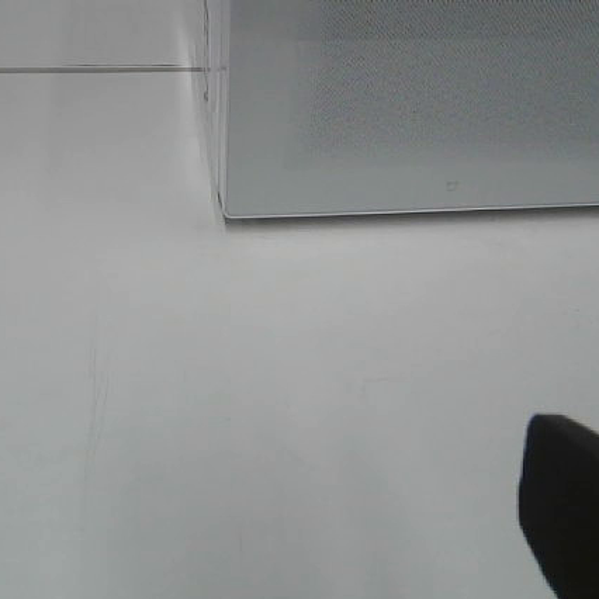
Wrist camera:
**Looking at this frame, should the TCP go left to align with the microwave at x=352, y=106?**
No

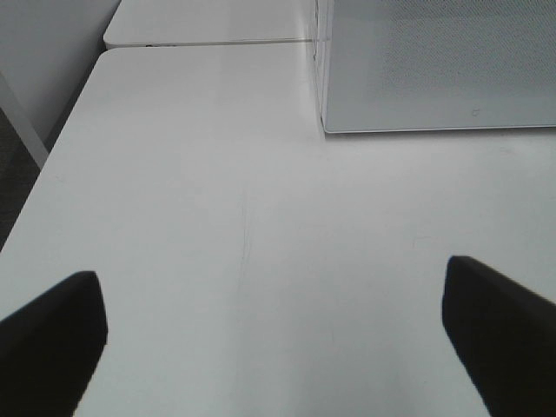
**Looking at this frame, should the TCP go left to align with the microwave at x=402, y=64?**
No

